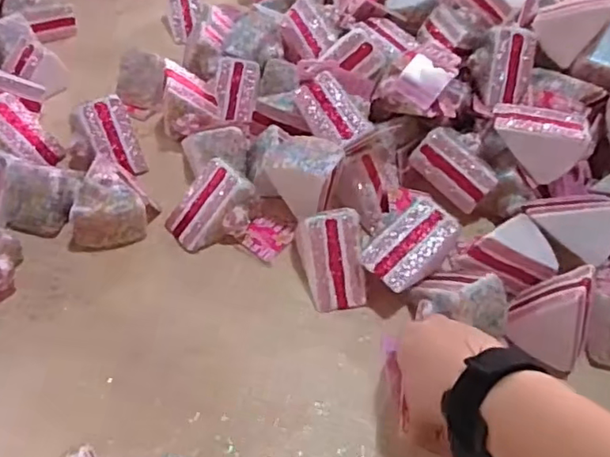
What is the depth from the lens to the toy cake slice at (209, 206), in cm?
55.8
